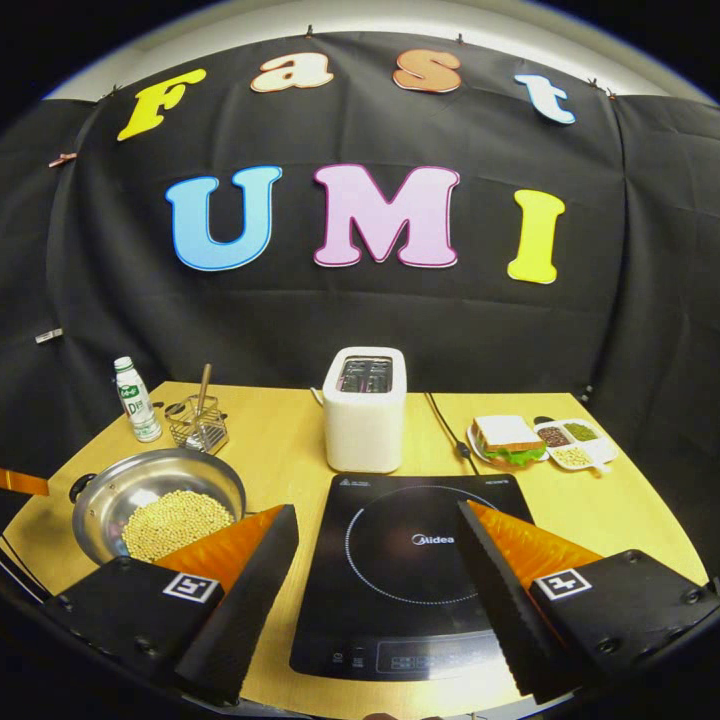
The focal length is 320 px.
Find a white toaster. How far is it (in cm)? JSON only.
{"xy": [362, 391], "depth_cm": 47.3}
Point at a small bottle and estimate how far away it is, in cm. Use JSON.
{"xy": [131, 391], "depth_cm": 48.1}
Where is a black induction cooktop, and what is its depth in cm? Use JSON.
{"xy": [394, 588], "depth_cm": 25.8}
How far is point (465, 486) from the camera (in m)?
0.41
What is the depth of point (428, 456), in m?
0.56
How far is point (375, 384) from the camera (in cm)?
49.9
